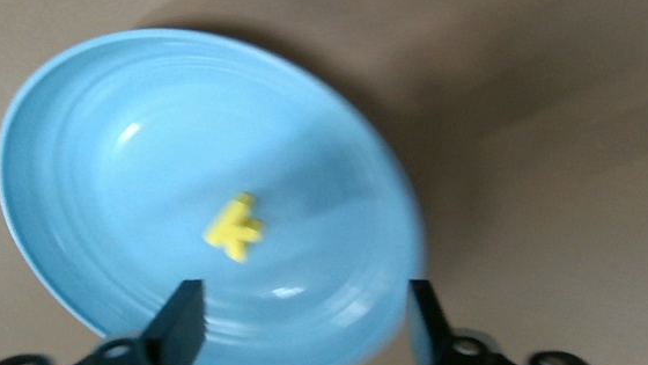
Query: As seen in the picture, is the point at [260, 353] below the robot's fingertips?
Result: Yes
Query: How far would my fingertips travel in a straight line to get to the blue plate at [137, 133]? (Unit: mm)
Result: About 108 mm
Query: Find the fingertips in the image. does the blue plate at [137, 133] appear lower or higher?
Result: Higher
